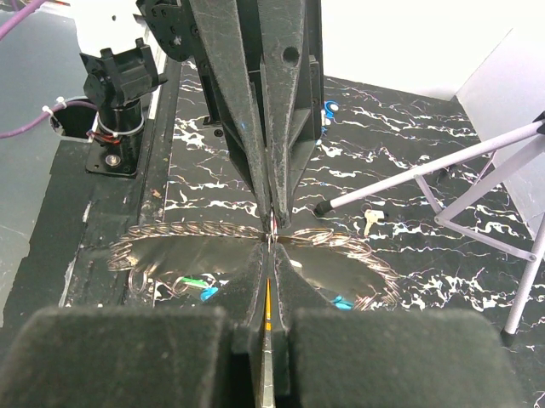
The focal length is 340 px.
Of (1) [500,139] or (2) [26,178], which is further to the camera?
(2) [26,178]

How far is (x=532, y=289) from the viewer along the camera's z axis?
589 mm

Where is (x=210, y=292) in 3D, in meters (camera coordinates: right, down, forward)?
(-0.080, 0.110, 0.431)

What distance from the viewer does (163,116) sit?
22.67 inches

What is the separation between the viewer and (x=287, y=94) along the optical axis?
156mm

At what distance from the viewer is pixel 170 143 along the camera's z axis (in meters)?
0.549

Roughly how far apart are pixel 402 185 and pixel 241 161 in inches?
20.45

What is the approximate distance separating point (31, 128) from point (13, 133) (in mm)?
24

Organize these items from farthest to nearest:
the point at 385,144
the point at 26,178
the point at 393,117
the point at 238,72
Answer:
the point at 393,117, the point at 385,144, the point at 26,178, the point at 238,72

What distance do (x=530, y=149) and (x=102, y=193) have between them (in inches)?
22.29

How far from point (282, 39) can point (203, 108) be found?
0.480 metres

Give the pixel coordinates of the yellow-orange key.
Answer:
[267,308]

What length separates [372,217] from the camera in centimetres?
57.4

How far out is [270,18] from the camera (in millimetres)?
153

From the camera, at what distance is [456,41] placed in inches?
30.39

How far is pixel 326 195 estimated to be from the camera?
0.574m

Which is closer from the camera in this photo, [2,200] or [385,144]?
[2,200]

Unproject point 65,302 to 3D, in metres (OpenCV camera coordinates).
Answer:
(-0.239, 0.109, 0.381)
